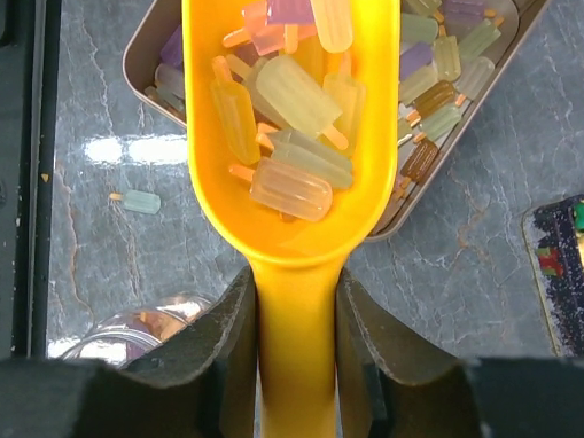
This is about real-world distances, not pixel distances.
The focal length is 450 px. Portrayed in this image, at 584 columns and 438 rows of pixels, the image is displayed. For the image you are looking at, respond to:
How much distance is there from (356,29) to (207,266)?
0.740ft

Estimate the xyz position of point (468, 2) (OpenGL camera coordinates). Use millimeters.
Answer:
(125, 153, -311)

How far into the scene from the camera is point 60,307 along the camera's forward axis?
1.060ft

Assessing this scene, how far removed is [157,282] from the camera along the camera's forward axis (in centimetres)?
32.2

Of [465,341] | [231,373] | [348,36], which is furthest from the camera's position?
[465,341]

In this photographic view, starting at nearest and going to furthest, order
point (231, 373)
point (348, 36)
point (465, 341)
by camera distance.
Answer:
point (231, 373) → point (348, 36) → point (465, 341)

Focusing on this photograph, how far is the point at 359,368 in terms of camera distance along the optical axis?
7.8 cm

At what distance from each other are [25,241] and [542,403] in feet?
1.20

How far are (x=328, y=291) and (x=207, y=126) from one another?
2.27 inches

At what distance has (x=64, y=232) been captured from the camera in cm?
32.7

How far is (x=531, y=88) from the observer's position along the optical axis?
12.76 inches

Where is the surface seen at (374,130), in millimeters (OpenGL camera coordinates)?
(24, 26, -129)

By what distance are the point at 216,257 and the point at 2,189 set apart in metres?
0.16

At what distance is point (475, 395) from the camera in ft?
0.12

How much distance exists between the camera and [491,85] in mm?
289

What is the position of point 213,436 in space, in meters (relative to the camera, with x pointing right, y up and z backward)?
(-0.011, -0.030, -0.061)

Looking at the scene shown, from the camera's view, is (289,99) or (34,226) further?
(34,226)

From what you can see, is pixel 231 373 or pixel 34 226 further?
pixel 34 226

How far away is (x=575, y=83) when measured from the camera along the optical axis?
323mm

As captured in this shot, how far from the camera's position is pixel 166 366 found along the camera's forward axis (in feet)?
0.25

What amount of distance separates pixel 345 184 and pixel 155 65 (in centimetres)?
22.5

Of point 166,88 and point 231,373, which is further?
point 166,88

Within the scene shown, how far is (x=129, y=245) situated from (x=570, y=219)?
11.50 inches
